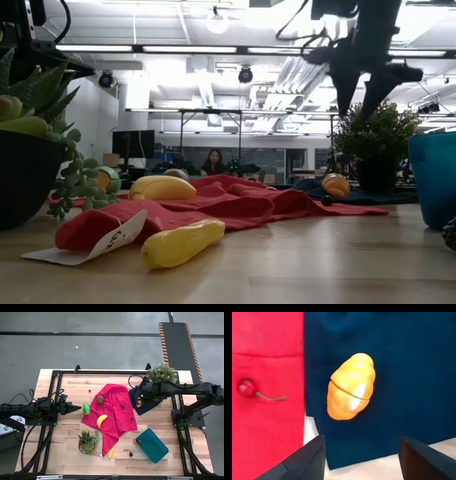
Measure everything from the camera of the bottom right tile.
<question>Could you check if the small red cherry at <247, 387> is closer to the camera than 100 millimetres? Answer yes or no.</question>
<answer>no</answer>
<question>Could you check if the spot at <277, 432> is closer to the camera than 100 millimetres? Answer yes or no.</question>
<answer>no</answer>
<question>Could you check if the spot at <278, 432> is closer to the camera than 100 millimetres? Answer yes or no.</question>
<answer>no</answer>
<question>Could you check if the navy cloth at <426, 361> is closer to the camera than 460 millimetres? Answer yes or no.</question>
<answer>yes</answer>
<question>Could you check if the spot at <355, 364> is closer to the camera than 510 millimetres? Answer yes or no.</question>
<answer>yes</answer>
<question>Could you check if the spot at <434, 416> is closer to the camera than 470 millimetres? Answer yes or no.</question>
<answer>yes</answer>
